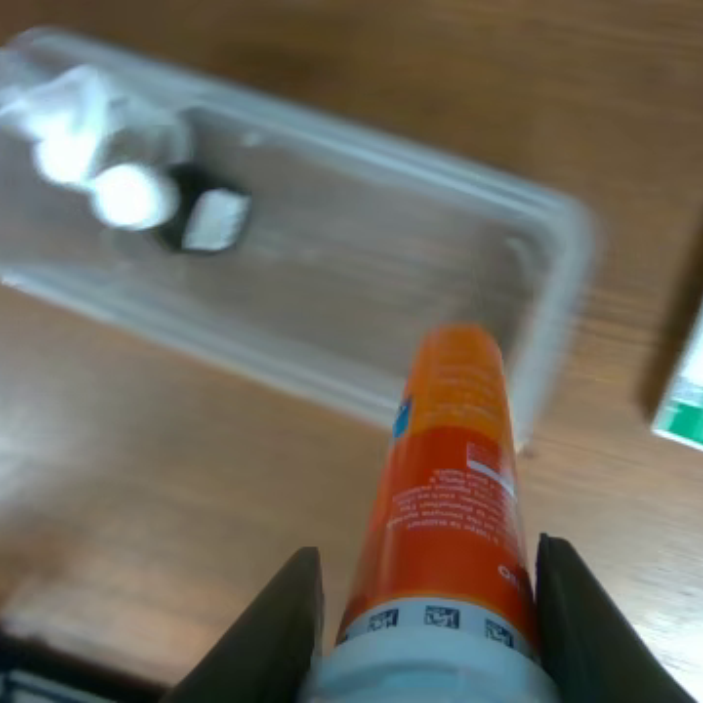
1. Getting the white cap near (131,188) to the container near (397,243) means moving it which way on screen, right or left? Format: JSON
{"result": "right"}
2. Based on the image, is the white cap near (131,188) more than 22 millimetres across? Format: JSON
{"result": true}
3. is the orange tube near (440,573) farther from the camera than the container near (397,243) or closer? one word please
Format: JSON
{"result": "closer"}
